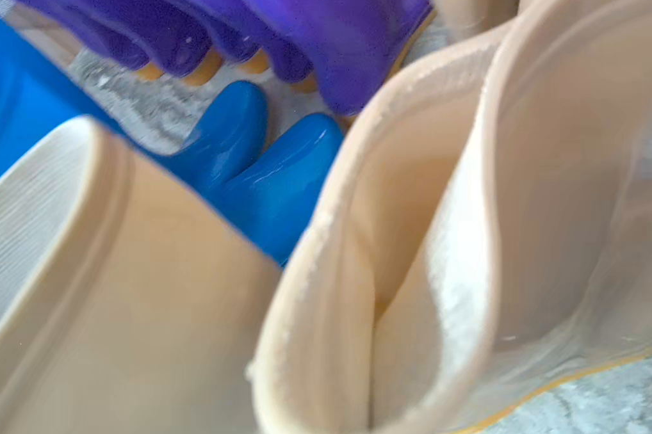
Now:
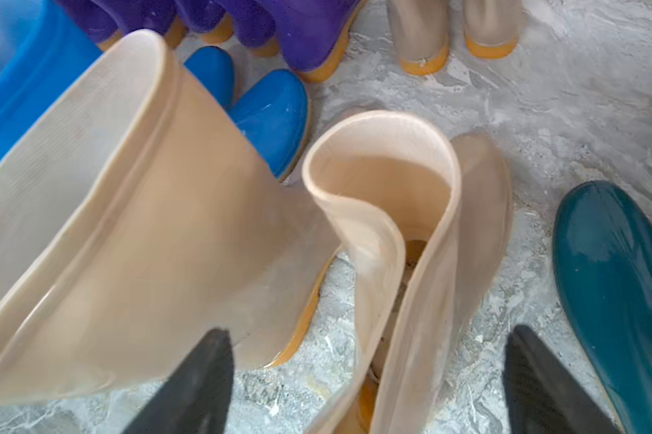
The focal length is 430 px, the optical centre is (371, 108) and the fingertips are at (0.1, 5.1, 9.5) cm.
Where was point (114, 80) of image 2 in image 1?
[43, 185]
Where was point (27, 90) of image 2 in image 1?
out of view
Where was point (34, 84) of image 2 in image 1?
out of view
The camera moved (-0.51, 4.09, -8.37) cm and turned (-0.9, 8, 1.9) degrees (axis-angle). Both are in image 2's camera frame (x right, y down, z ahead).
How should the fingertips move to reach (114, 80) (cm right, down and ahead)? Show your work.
Match in image 1: (43, 185)
Lens distortion: small
With the camera's turn undone = (43, 185) rotated by (0.9, -8, -1.9) degrees = (-60, 201)
Parallax in x = -60 - 114 = -174 px
Pixels from centre = -60 - 371 = -431 px
Depth = (focal length × move right - pixels from centre × move ahead) / parallax = (430 × (-0.51) - (-431) × (-8.37)) / (-174) = (-219.3 - 3607.47) / (-174) = -3826.77 / (-174) = 22.0 cm
Right of the camera = (x - centre x) × depth / focal length = (114 - 371) × 22.0 / 430 = -13.1 cm
Down from the camera = (y - centre y) × depth / focal length = (80 - 108) × 22.0 / 430 = -1.4 cm
From the fingertips = (right, down, depth) - fingertips = (-13.1, -1.4, 22.0) - (0.1, 5.1, 9.5) = (-13.2, -6.5, 12.5) cm
Is that point where the fingertips would close? no
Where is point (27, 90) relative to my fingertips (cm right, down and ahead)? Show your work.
Match in image 1: out of view, so can't triangulate
Estimated depth ≈ 23.2 cm
Right of the camera = (x - centre x) × depth / focal length = (27 - 371) × 23.2 / 430 = -18.6 cm
Down from the camera = (y - centre y) × depth / focal length = (90 - 108) × 23.2 / 430 = -1.0 cm
From the fingertips = (right, down, depth) - fingertips = (-18.6, -1.0, 23.2) - (0.1, 5.1, 9.5) = (-18.7, -6.1, 13.7) cm
Is that point where the fingertips would close? no
